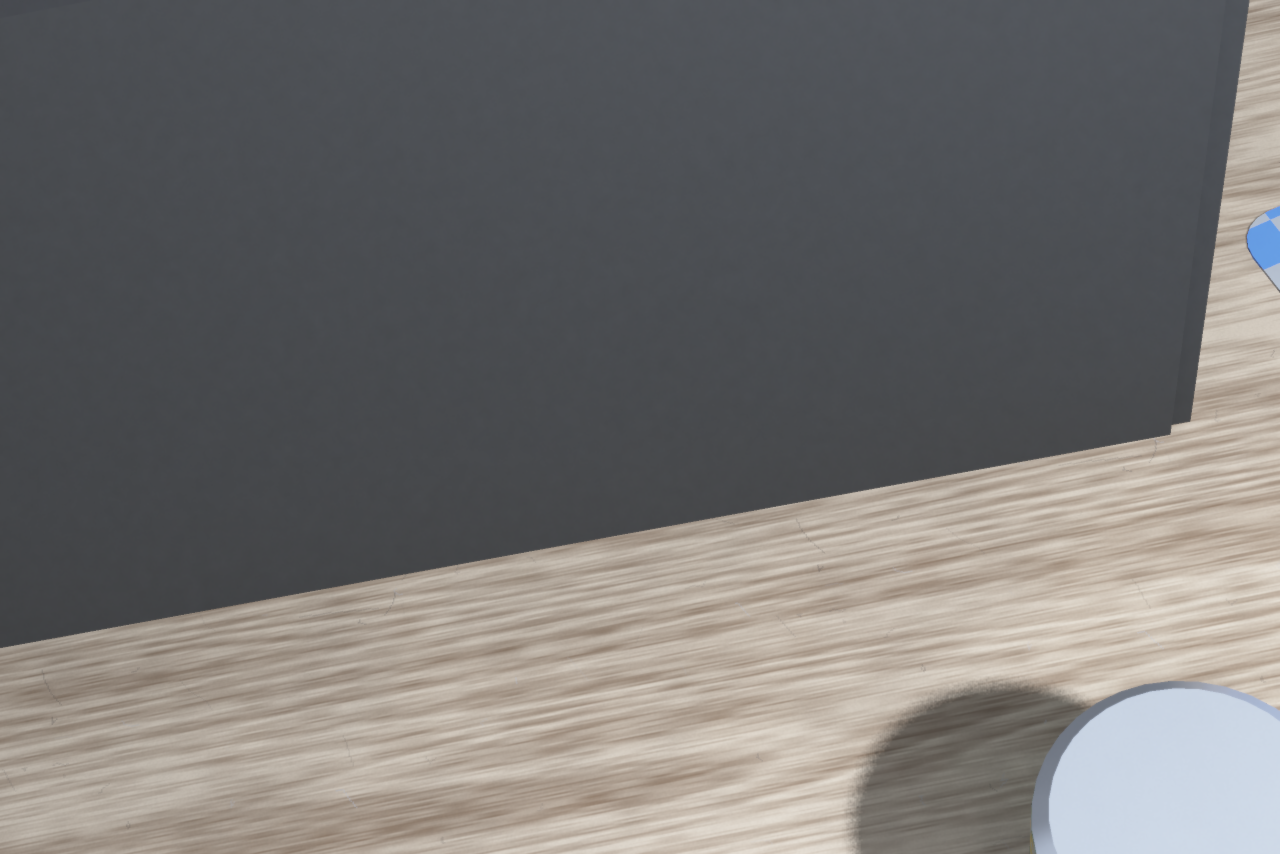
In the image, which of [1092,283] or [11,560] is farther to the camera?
[11,560]

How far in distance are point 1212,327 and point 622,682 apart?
8.98 inches

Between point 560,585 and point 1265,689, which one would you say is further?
point 560,585

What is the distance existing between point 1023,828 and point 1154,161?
0.196 metres

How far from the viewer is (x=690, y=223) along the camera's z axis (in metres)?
0.570

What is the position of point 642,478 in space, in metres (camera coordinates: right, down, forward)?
(0.001, 0.016, 0.670)

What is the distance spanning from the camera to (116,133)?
0.514 meters

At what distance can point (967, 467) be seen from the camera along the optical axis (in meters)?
0.689

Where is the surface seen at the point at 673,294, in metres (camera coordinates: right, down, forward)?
(0.009, -0.037, 0.594)

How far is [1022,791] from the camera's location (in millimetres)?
630

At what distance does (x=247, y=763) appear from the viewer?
66.9 centimetres

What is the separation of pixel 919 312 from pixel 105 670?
0.287m

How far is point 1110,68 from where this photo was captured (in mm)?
541

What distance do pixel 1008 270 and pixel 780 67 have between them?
0.115 m

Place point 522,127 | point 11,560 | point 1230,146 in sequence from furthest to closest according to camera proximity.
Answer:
point 1230,146
point 11,560
point 522,127

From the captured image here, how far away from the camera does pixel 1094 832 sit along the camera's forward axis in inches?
19.89

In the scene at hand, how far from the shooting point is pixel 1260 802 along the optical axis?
19.83 inches

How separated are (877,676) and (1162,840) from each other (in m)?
0.163

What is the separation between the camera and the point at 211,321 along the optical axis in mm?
578

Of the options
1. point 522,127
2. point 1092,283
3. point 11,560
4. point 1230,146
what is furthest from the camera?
point 1230,146

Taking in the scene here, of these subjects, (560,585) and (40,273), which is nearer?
(40,273)

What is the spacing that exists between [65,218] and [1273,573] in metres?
0.371

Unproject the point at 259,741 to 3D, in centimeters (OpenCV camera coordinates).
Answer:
(-11.9, 9.8, 67.3)
